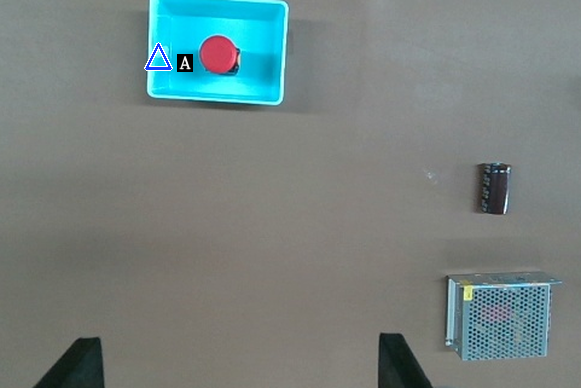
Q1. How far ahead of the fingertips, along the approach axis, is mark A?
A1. 14.4 inches.

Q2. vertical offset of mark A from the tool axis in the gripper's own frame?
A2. 6.1 inches up.

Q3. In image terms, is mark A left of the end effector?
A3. Yes.

